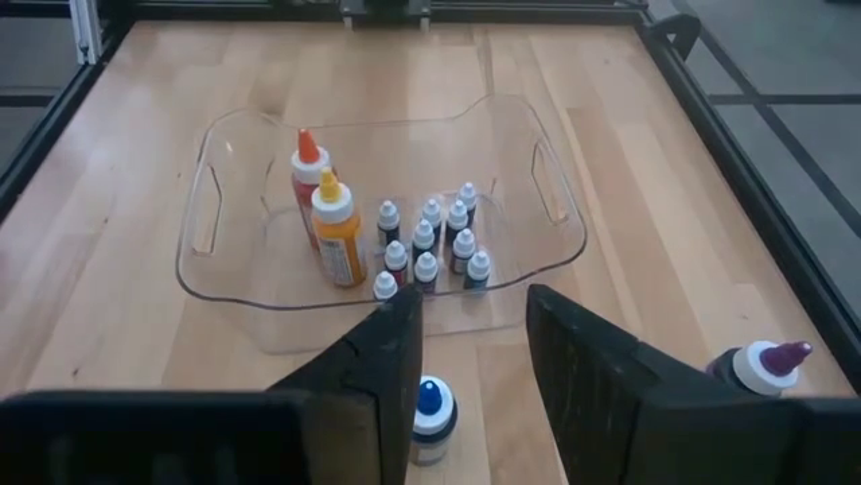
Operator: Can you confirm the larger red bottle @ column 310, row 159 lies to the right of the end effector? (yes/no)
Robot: no
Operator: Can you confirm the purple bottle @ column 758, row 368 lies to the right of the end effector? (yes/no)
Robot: yes
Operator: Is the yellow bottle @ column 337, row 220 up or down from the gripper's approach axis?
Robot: down
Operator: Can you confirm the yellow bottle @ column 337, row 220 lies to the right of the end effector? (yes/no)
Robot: no
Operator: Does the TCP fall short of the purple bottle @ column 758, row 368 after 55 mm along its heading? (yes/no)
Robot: yes
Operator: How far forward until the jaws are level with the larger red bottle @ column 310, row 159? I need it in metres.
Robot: about 0.221 m
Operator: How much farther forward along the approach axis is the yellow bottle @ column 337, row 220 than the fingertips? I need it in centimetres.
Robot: about 19.2 cm
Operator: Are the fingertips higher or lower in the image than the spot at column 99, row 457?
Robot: higher
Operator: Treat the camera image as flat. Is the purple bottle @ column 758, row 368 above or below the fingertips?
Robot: below
